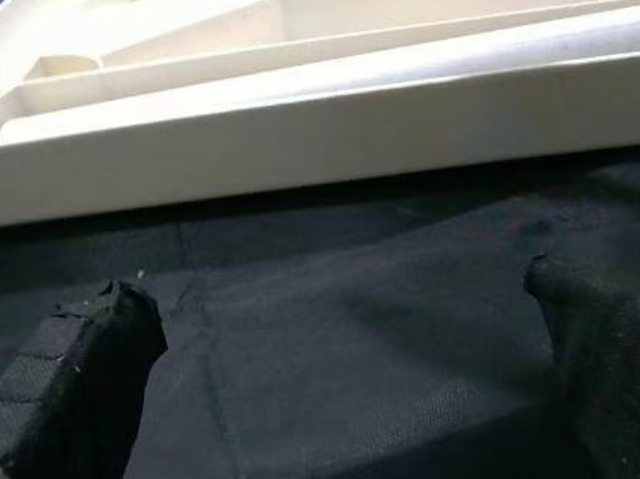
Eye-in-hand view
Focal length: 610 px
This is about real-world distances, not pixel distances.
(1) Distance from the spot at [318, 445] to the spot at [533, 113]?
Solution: 12.7 cm
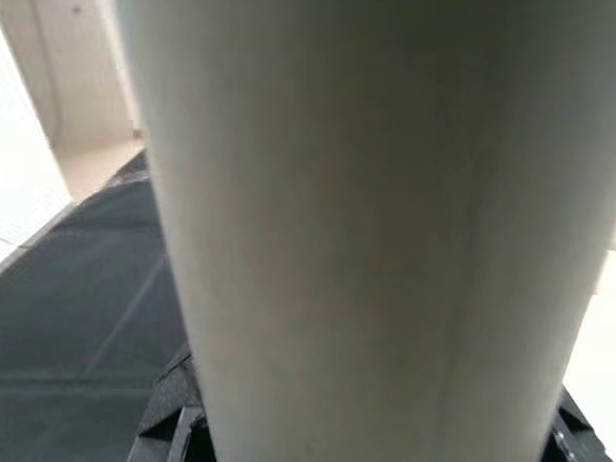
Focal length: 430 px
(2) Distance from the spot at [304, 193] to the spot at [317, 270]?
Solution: 0.9 cm
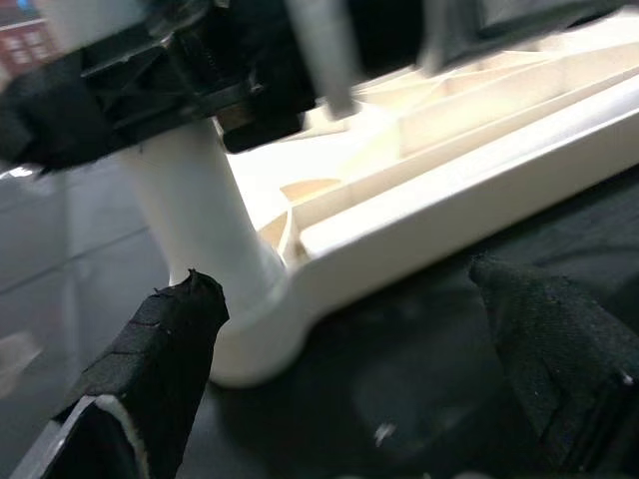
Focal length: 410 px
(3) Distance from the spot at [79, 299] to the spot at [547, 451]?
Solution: 25.9 cm
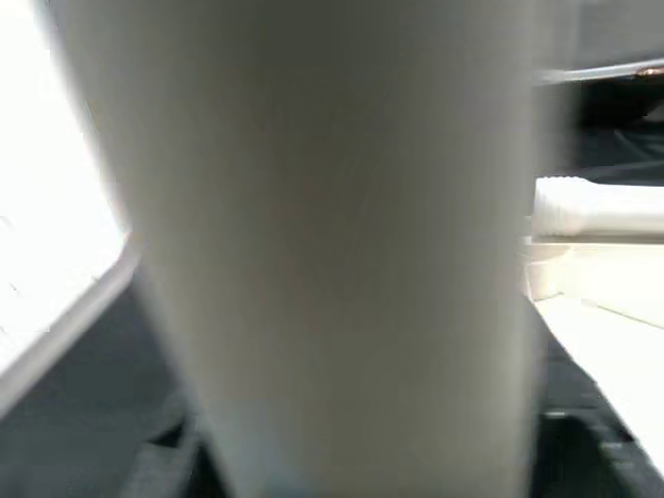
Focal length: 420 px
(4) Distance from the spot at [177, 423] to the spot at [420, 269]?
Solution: 4.8 cm
